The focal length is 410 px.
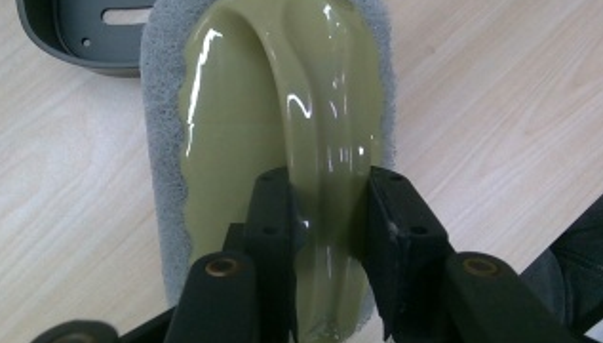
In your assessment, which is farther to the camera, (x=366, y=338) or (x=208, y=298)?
(x=366, y=338)

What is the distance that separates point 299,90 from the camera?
9.9 centimetres

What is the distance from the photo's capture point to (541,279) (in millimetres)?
386

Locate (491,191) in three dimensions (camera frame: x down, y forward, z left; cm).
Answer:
(1.3, 26.2, -11.9)

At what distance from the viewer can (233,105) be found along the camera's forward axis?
110 millimetres

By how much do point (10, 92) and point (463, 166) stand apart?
25.5 centimetres

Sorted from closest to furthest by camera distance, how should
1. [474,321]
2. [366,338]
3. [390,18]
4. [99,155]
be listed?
[474,321] → [99,155] → [390,18] → [366,338]

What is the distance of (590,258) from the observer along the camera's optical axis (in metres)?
0.387

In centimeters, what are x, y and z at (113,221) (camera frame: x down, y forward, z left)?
(2.7, 22.1, 10.3)

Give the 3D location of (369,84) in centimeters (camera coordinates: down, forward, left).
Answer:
(-2.4, 11.6, -1.9)

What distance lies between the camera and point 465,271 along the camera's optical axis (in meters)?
0.072

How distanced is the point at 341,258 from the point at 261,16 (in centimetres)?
6.5

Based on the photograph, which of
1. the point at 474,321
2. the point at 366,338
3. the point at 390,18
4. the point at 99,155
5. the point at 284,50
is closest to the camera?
the point at 474,321

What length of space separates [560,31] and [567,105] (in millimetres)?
46

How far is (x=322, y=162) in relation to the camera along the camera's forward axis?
0.103m

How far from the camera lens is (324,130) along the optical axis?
10.5 cm

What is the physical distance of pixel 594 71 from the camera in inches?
10.46

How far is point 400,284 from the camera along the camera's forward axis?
0.078 meters

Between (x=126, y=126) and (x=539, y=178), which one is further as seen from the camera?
(x=539, y=178)

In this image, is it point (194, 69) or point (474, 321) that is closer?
point (474, 321)

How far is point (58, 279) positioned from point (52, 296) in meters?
0.010

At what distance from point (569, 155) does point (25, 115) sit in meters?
0.321

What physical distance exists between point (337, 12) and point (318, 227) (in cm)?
5.8
